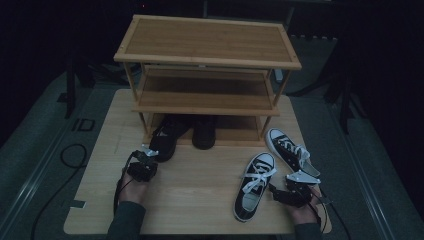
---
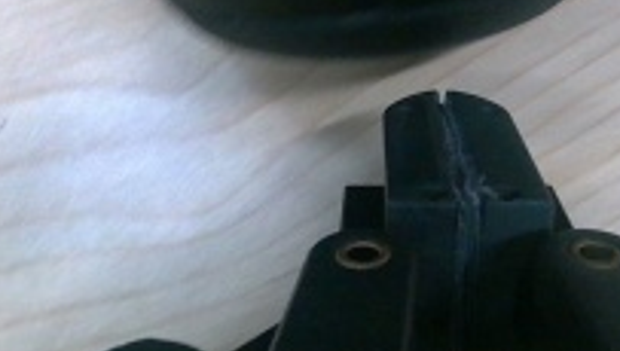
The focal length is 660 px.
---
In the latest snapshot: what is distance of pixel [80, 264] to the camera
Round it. 0.13 m
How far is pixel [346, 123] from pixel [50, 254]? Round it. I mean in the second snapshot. 0.06 m
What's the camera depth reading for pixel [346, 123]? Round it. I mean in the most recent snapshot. 0.12 m
